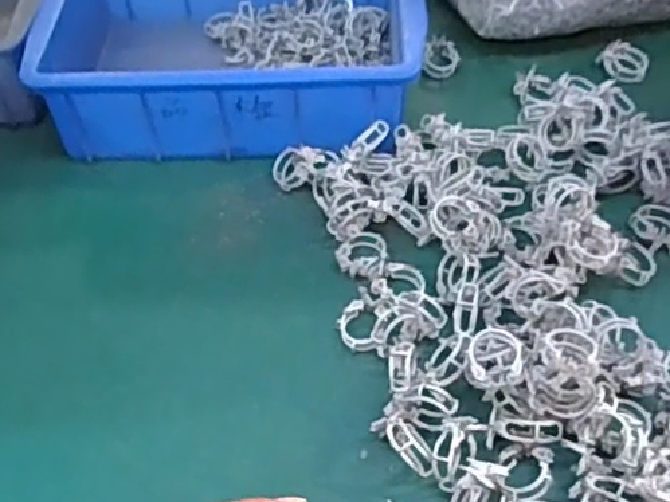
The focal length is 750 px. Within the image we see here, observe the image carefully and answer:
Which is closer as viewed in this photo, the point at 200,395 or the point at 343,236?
the point at 200,395

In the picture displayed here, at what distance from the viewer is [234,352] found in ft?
1.316

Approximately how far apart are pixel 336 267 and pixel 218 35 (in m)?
0.229

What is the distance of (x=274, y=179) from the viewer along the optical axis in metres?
0.480

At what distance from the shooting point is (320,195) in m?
0.457

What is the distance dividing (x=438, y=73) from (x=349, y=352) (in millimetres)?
239

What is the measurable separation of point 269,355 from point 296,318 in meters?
0.027

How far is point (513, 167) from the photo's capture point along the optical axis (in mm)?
464

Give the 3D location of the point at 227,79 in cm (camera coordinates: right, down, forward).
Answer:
(-6.4, -10.0, 44.5)

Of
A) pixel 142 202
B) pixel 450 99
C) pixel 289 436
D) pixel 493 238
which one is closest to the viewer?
pixel 289 436

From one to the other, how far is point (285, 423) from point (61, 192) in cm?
22.4

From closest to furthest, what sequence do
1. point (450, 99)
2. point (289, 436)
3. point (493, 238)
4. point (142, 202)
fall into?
point (289, 436) → point (493, 238) → point (142, 202) → point (450, 99)

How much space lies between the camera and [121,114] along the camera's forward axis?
1.527ft

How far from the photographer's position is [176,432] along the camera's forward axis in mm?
369

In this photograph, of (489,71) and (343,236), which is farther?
(489,71)

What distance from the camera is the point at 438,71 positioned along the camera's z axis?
0.543 m

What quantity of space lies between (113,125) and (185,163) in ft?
0.171

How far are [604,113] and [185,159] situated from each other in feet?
0.875

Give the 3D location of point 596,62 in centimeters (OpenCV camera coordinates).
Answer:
(17.9, -12.9, 54.1)

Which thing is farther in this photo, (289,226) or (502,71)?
(502,71)

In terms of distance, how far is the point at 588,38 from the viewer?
1.846 ft

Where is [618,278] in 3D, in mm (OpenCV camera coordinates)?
(153, 15, 421)

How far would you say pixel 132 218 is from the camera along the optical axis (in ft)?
1.524
